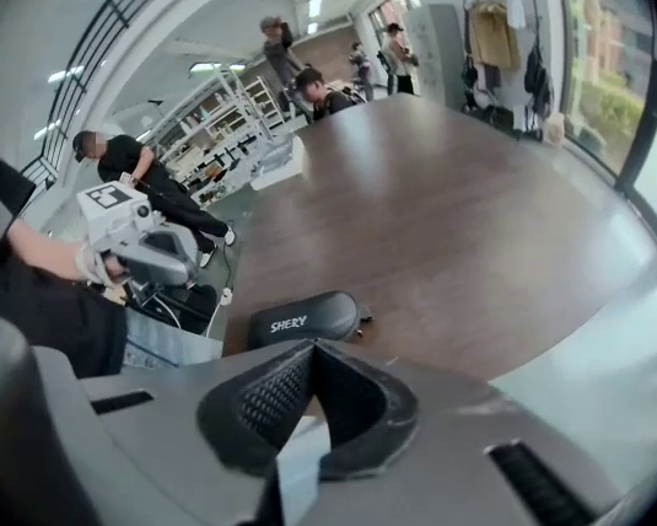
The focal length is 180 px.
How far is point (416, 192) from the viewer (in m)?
0.34

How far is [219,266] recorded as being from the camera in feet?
5.79

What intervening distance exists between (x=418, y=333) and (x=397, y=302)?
5.0 centimetres

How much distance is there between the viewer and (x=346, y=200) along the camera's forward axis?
399 millimetres

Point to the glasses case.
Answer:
(302, 317)

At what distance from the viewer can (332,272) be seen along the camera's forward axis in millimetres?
313

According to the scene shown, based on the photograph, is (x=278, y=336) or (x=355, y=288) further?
(x=355, y=288)

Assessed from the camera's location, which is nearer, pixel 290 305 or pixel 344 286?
pixel 290 305

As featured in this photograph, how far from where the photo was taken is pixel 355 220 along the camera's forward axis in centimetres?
35.9

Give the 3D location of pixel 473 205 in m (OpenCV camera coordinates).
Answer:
(0.264, -0.100, 0.285)

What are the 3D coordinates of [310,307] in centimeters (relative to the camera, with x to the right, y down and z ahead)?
(-2.2, 5.5, 22.2)

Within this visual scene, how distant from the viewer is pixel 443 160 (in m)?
0.37

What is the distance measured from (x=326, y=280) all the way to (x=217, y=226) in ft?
6.49

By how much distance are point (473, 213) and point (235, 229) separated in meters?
2.28

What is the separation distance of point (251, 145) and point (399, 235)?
354.8cm

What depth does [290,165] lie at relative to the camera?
0.53 metres

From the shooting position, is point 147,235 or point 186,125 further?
point 186,125

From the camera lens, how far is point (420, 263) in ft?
0.88
